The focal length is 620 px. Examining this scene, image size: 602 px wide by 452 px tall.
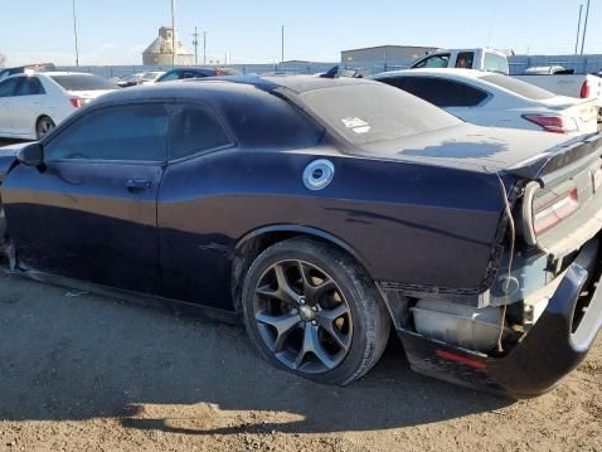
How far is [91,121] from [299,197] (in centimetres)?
180

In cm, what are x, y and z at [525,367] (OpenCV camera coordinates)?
(93, 59, 259)

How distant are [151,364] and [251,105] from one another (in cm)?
154

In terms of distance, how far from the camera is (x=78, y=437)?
2.74 metres

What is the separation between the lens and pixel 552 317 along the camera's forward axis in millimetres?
2480

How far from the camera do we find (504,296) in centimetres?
258

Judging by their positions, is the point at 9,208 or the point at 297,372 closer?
the point at 297,372

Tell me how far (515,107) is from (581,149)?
468cm

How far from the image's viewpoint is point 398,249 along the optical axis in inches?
107

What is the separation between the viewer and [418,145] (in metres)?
3.23

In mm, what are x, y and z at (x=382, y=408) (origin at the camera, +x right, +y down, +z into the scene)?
(386, 869, 2935)

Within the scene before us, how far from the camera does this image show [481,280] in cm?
255

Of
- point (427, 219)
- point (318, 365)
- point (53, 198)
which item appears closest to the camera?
point (427, 219)

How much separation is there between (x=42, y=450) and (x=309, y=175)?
68.3 inches

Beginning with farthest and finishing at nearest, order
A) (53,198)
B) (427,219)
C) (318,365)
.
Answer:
(53,198) > (318,365) > (427,219)

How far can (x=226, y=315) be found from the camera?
3478 millimetres

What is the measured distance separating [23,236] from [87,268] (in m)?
0.70

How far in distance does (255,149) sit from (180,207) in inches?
21.4

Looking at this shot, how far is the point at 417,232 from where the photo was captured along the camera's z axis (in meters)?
2.66

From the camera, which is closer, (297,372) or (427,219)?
(427,219)

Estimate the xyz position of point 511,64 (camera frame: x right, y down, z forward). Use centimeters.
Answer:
(1114, -852, 3328)

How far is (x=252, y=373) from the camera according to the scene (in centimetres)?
327

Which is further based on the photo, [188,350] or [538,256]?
[188,350]
